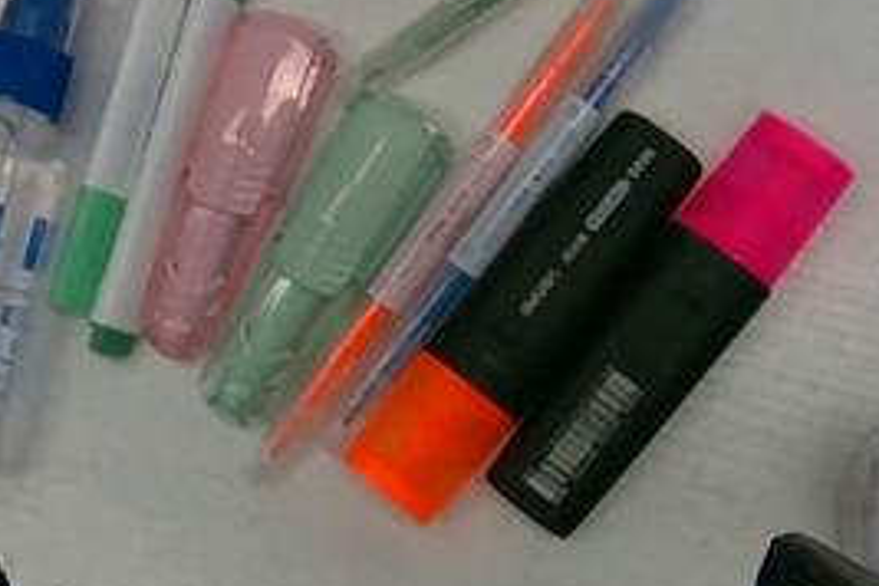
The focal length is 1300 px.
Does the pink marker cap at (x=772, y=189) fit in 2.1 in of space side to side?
Yes.
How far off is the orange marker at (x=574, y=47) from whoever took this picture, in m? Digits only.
0.303
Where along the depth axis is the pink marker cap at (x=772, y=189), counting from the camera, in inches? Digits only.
11.2
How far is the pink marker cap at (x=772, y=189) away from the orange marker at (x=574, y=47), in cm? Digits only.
5.7
